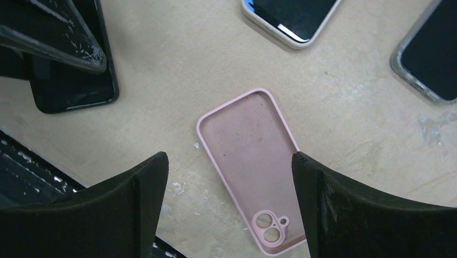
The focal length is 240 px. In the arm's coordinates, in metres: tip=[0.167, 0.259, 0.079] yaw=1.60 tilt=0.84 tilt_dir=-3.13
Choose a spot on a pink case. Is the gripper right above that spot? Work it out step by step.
Pink case: pixel (244, 135)
Going straight down, the gripper lands at: (230, 145)
Error right in the image ≈ 0.013 m
Error up in the image ≈ 0.009 m
Image right, in the arm's axes = (cos(yaw), sin(yaw)) = (cos(1.60), sin(1.60)) = (-0.029, 1.000)
Image up, in the arm's axes = (-sin(yaw), cos(yaw)) = (-1.000, -0.029)
Move = error right × image right + error up × image up = 0.013 × (-0.029, 1.000) + 0.009 × (-1.000, -0.029) = (-0.009, 0.013) m
New position = tip + move = (0.167, 0.259) + (-0.009, 0.013) = (0.158, 0.272) m
Length of the move = √((-0.009)² + 0.013²) = 0.016 m
Lined up (within 0.02 m)? 0.016 < 0.02, so yes
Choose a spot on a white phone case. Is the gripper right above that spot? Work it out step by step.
White phone case: pixel (297, 45)
Going straight down, the gripper lands at: (230, 145)
Error right in the image ≈ 0.059 m
Error up in the image ≈ 0.087 m
Image right, in the arm's axes = (cos(yaw), sin(yaw)) = (cos(1.60), sin(1.60)) = (-0.029, 1.000)
Image up, in the arm's axes = (-sin(yaw), cos(yaw)) = (-1.000, -0.029)
Move = error right × image right + error up × image up = 0.059 × (-0.029, 1.000) + 0.087 × (-1.000, -0.029) = (-0.089, 0.056) m
New position = tip + move = (0.167, 0.259) + (-0.089, 0.056) = (0.078, 0.315) m
Length of the move = √((-0.089)² + 0.056²) = 0.105 m
Lined up (within 0.02 m)? 0.105 ≥ 0.02, so no
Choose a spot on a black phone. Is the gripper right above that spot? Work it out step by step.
Black phone: pixel (69, 88)
Going straight down, the gripper lands at: (230, 145)
Error right in the image ≈ -0.142 m
Error up in the image ≈ 0.052 m
Image right, in the arm's axes = (cos(yaw), sin(yaw)) = (cos(1.60), sin(1.60)) = (-0.029, 1.000)
Image up, in the arm's axes = (-sin(yaw), cos(yaw)) = (-1.000, -0.029)
Move = error right × image right + error up × image up = -0.142 × (-0.029, 1.000) + 0.052 × (-1.000, -0.029) = (-0.048, -0.144) m
New position = tip + move = (0.167, 0.259) + (-0.048, -0.144) = (0.119, 0.115) m
Length of the move = √((-0.048)² + (-0.144)²) = 0.152 m
Lined up (within 0.02 m)? 0.152 ≥ 0.02, so no
